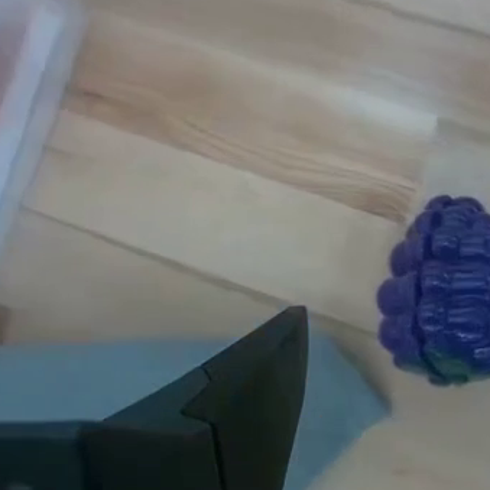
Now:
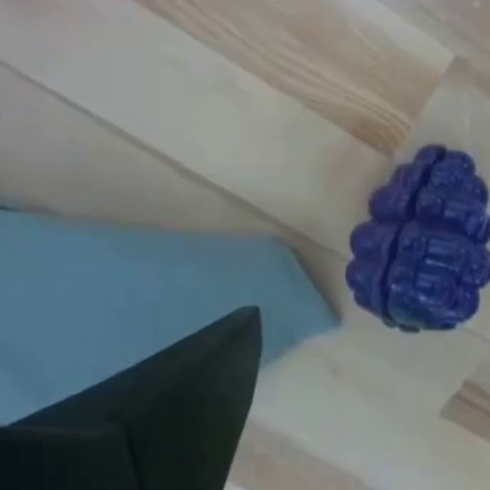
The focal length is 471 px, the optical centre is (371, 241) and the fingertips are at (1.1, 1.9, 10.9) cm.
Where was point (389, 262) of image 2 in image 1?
[416, 304]
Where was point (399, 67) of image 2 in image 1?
[391, 140]
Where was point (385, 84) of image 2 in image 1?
[381, 158]
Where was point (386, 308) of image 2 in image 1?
[425, 354]
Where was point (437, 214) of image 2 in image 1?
[454, 249]
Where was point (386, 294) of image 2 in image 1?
[421, 337]
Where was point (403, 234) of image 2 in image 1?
[424, 274]
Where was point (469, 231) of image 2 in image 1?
out of view
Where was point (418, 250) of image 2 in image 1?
[442, 286]
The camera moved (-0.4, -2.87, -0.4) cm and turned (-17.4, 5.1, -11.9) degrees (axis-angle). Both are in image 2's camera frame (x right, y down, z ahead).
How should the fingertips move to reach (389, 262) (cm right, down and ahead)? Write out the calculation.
Match in image 1: (416, 304)
Lens distortion: small
Corrected for the turn = (416, 304) rotated by (17.4, -5.1, 11.9) degrees = (375, 164)
Parallax in y = 164 - 262 = -98 px
Pixels from centre = 164 - 241 = -77 px
Depth = (focal length * move down - pixels from centre * move ahead) / parallax = (471 * (-2.87) - (-77) * (-0.4)) / (-98) = (-1351.77 - 30.8) / (-98) = -1382.57 / (-98) = 14.1 cm
Right of the camera = (x - centre x) * depth / focal length = (389 - 371) * 14.1 / 471 = 0.5 cm
Down from the camera = (y - centre y) * depth / focal length = (262 - 241) * 14.1 / 471 = 0.6 cm
From the fingertips = (right, down, depth) - fingertips = (0.5, 0.6, 14.1) - (1.1, 1.9, 10.9) = (-0.6, -1.3, 3.2) cm
Between the fingers? no
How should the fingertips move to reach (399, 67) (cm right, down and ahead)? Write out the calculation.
Match in image 1: (391, 140)
Lens distortion: small
Corrected for the turn = (391, 140) rotated by (17.4, -5.1, 11.9) degrees = (388, -21)
Parallax in y = -21 - 67 = -88 px
Pixels from centre = -21 - 241 = -262 px
Depth = (focal length * move down - pixels from centre * move ahead) / parallax = (471 * (-2.87) - (-262) * (-0.4)) / (-88) = (-1351.77 - 104.8) / (-88) = -1456.57 / (-88) = 16.6 cm
Right of the camera = (x - centre x) * depth / focal length = (399 - 371) * 16.6 / 471 = 1.0 cm
Down from the camera = (y - centre y) * depth / focal length = (67 - 241) * 16.6 / 471 = -6.1 cm
From the fingertips = (right, down, depth) - fingertips = (1.0, -6.1, 16.6) - (1.1, 1.9, 10.9) = (-0.1, -8.0, 5.7) cm
Between the fingers? no
